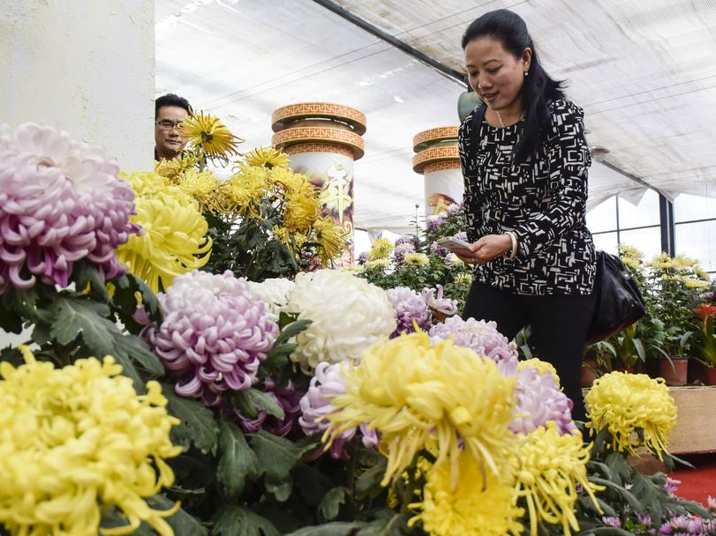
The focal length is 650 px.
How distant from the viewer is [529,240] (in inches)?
61.1

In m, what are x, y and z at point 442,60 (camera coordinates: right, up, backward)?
(0.77, 1.89, -5.91)

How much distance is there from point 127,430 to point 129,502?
1.4 inches

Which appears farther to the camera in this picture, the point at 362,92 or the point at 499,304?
the point at 362,92

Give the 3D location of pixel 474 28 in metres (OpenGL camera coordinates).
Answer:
(0.30, 0.63, -1.70)

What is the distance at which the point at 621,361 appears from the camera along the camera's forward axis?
3618mm

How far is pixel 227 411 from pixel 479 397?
0.97 ft

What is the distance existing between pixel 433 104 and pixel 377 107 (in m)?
0.61

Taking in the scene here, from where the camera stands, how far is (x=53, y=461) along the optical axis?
0.30 m

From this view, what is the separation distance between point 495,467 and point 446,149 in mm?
5174

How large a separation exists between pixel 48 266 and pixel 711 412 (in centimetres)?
359

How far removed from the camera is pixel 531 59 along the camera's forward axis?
1729 mm

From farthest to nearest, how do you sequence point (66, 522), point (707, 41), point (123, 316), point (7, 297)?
point (707, 41) → point (123, 316) → point (7, 297) → point (66, 522)

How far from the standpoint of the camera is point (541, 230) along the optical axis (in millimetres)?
1567

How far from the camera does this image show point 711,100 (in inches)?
261

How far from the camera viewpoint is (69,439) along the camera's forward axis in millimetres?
324

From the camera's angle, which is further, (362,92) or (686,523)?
(362,92)

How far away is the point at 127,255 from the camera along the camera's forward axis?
0.63m

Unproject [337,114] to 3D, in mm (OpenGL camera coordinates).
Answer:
(-119, 903, -3812)

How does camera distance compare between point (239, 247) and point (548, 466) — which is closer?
point (548, 466)

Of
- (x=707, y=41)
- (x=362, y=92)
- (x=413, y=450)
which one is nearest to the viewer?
(x=413, y=450)

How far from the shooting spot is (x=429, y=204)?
5.25 meters

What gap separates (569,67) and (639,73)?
2.32 feet
